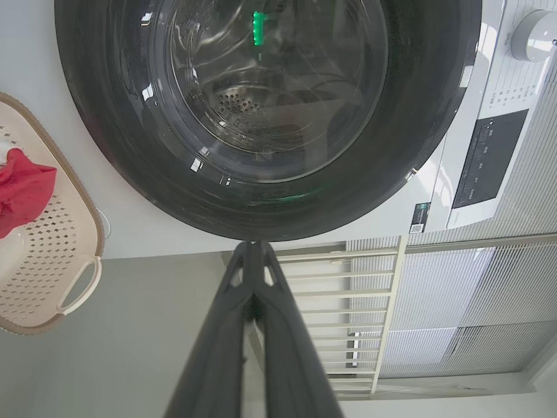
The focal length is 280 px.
1. So how far away from us is the spot at pixel (434, 182) in this picture? Roughly is fine. Use a full sentence.
The spot at pixel (434, 182) appears at a camera distance of 48 centimeters.
2. Given the spot at pixel (112, 27) and the spot at pixel (273, 146), return the one closer to the camera. Use a full sentence.
Depth-wise, of the spot at pixel (112, 27) and the spot at pixel (273, 146), the nearer is the spot at pixel (112, 27).
3. Which is nearest the camera out of the spot at pixel (18, 295) and the spot at pixel (4, 69)? Use a full sentence.
Of the spot at pixel (18, 295) and the spot at pixel (4, 69), the one in front from the camera's view is the spot at pixel (4, 69).
4. how far away is the spot at pixel (293, 166) from the camera in this shot
Roughly is fine. Use a full sentence.
From the viewpoint of this photo, the spot at pixel (293, 166) is 48 centimeters away.
5. Does the spot at pixel (181, 78) sit beyond the 20 centimeters mark from the camera?
yep
